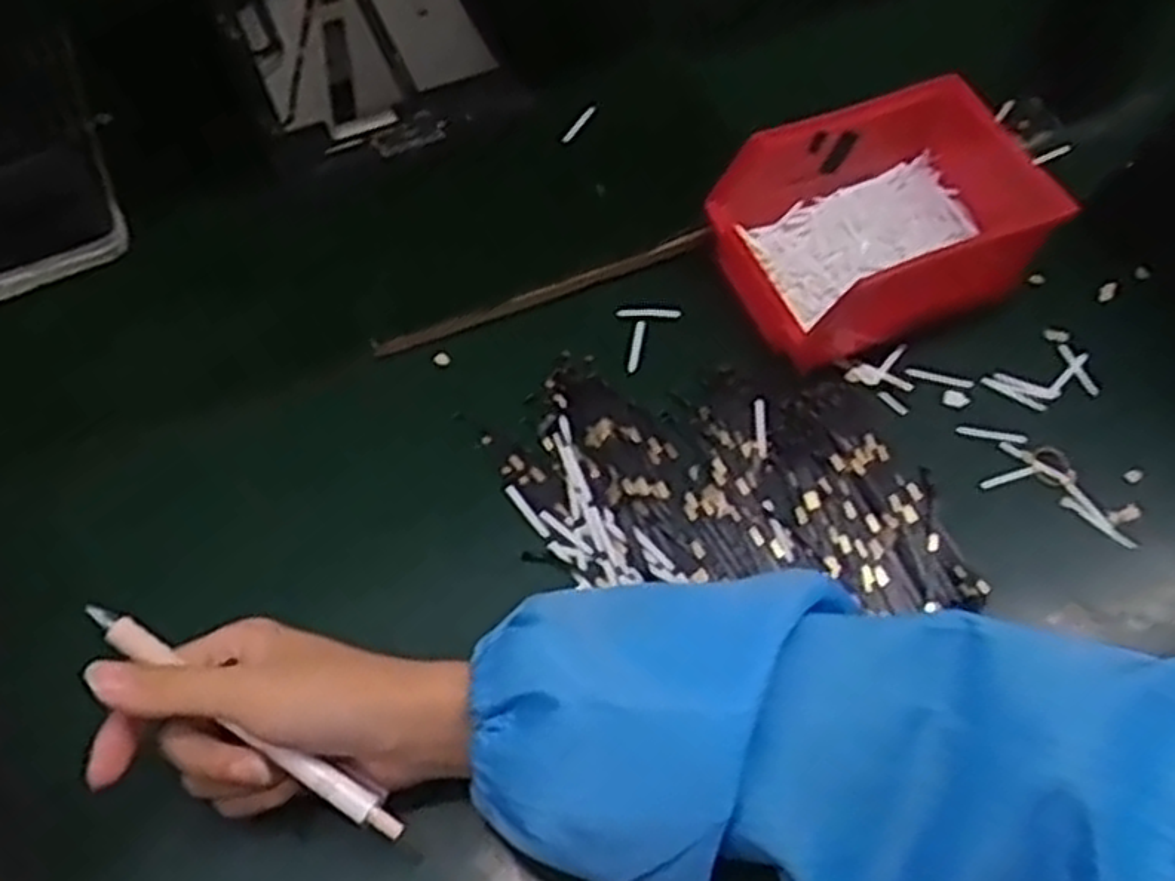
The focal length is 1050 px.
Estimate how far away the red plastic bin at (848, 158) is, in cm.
52.0
